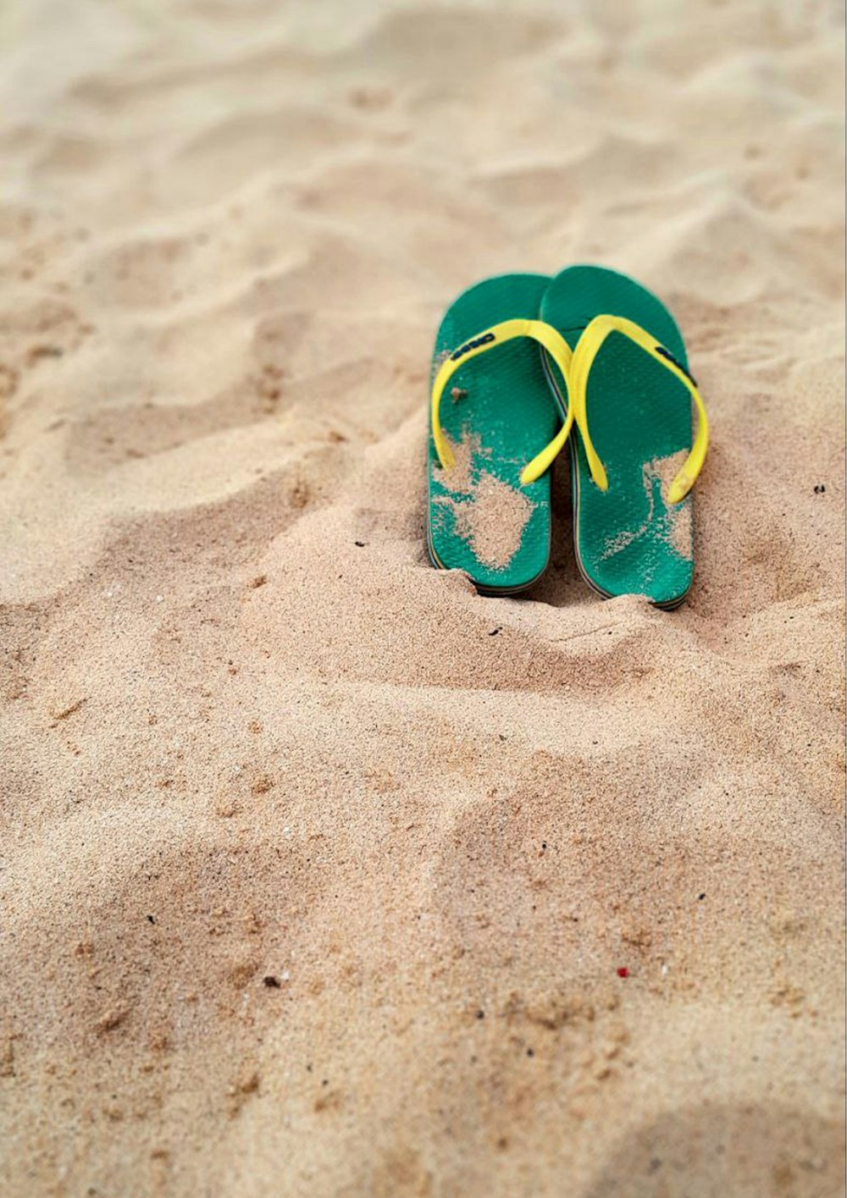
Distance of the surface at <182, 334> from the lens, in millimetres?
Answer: 1126 millimeters
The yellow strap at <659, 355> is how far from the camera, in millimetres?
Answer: 971 millimeters
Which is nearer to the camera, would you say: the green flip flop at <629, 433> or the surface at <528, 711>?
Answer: The surface at <528, 711>
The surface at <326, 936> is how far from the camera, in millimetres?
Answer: 703 millimeters
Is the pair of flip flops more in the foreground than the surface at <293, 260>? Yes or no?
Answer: Yes
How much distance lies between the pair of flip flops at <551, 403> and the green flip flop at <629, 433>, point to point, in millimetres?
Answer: 63 millimeters
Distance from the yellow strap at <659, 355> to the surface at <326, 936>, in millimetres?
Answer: 494 millimeters
